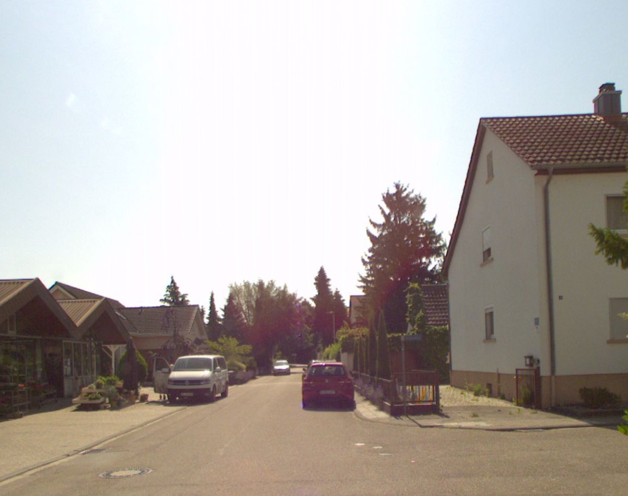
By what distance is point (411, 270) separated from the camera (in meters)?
57.4

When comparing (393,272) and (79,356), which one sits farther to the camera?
(393,272)

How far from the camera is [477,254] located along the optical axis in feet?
68.3

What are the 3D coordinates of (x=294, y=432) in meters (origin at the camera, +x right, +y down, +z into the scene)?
(-0.41, 3.93, 11.51)

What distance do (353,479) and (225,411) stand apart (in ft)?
37.9

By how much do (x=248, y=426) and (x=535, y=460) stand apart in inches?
278

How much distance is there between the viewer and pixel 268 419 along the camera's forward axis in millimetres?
14273

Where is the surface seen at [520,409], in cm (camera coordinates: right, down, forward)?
(549, 422, 1434)

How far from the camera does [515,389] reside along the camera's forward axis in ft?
55.0

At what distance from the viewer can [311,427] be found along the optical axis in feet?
41.2

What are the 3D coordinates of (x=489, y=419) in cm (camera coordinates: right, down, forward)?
(425, 406, 1293)

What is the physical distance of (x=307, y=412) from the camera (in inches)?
629

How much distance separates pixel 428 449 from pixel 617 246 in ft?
15.4

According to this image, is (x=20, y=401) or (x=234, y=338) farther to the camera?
(x=234, y=338)

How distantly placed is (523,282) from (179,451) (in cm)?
1124

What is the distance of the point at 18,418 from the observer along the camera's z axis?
16.8 metres

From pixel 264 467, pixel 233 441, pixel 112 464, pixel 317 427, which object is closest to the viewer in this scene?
pixel 264 467

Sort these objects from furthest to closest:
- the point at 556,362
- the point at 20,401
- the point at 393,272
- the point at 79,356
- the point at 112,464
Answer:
the point at 393,272
the point at 79,356
the point at 20,401
the point at 556,362
the point at 112,464

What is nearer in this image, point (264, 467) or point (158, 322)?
point (264, 467)

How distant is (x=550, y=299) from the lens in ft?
49.7

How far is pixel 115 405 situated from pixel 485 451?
15849mm

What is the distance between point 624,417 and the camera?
387cm

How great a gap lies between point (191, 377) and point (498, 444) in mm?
14781
